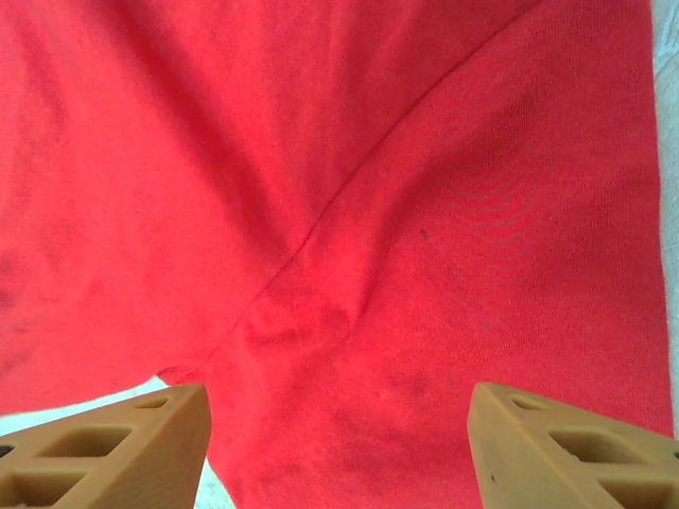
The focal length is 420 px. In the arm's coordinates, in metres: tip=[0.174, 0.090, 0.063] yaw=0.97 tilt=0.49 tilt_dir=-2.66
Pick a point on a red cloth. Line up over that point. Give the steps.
Red cloth: at (337, 212)
Going straight down, the gripper lands at: (408, 317)
Gap right in the picture ~ -0.025 m
Gap up in the picture ~ 0.034 m
Picture right, in the arm's axes = (cos(yaw), sin(yaw)) = (cos(0.97), sin(0.97)) = (0.565, 0.825)
Picture up, in the arm's axes = (-sin(yaw), cos(yaw)) = (-0.825, 0.565)
Move = gap right * picture right + gap up * picture up = -0.025 * (0.565, 0.825) + 0.034 * (-0.825, 0.565) = (-0.042, -0.001) m
Target = tip + move = (0.174, 0.090) + (-0.042, -0.001) = (0.132, 0.089) m
Distance to move = sqrt((-0.042)**2 + (-0.001)**2) = 0.042 m
Already lined up (within 0.02 m)? 0.042 >= 0.02, so no
